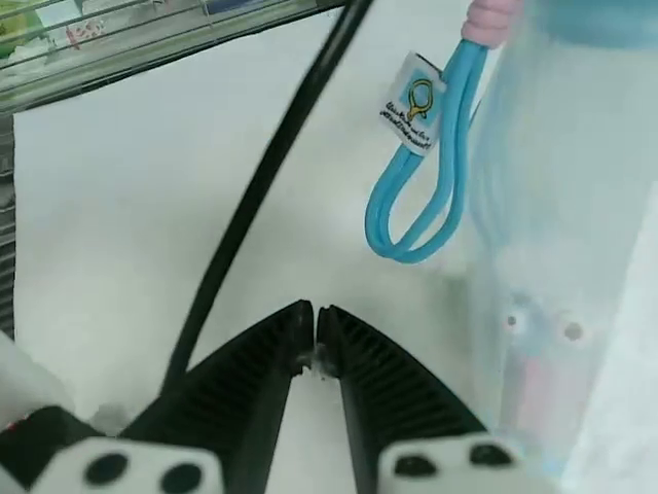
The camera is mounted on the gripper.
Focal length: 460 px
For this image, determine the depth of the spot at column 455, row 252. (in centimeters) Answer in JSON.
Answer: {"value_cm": 30.3}
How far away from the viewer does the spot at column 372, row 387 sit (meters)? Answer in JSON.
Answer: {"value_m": 0.099}
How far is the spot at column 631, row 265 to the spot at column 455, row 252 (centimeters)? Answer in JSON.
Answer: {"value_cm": 10.4}
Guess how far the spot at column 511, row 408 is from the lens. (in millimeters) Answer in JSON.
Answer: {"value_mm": 234}
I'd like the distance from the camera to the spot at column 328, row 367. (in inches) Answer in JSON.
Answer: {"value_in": 5.0}
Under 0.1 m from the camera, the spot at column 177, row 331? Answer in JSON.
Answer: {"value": false}
